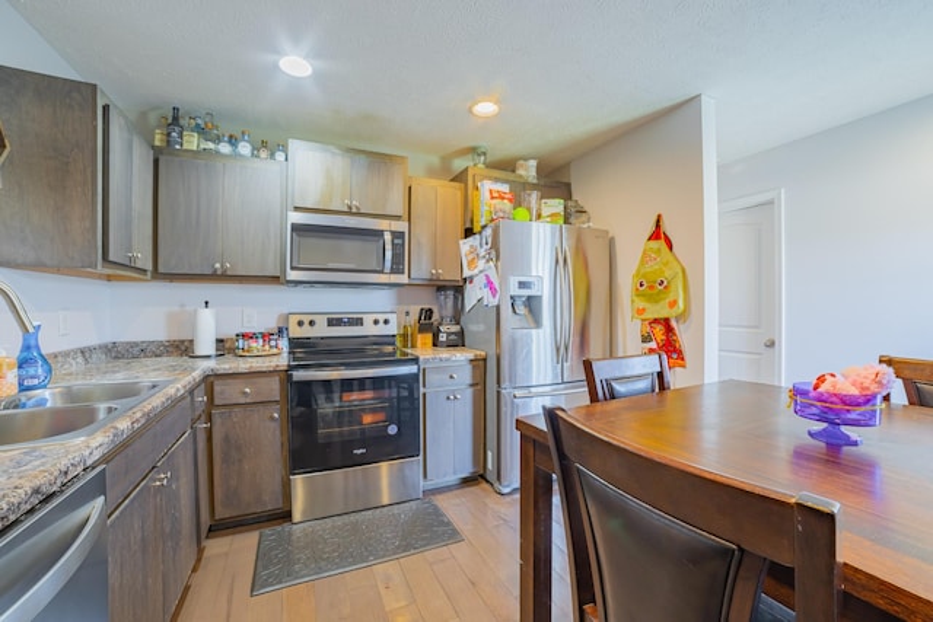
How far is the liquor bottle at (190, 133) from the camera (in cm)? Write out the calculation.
Opposite edges: (191, 116), (189, 150)
Actual size: about 19.4 cm
Size in pixels = sqrt((191 - 189)^2 + (150 - 116)^2) = 34 px
Focal length: about 380 px
Depth = focal length * actual size / size in pixels = 380 * 19.4 / 34 = 216.8 cm
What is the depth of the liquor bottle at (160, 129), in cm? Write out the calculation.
Opposite edges: (162, 115), (159, 146)
Actual size: about 18.1 cm
Size in pixels = sqrt((162 - 159)^2 + (146 - 115)^2) = 31 px
Depth = focal length * actual size / size in pixels = 380 * 18.1 / 31 = 221.9 cm
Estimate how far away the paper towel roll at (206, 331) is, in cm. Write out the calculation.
Opposite edges: (204, 307), (204, 356)
Actual size: about 28.9 cm
Size in pixels = 356 - 307 = 49 px
Depth = focal length * actual size / size in pixels = 380 * 28.9 / 49 = 224.1 cm
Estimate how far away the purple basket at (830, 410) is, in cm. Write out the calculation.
Opposite edges: (790, 406), (881, 421)
Actual size: about 22.4 cm
Size in pixels = sqrt((881 - 790)^2 + (421 - 406)^2) = 92 px
Depth = focal length * actual size / size in pixels = 380 * 22.4 / 92 = 92.5 cm
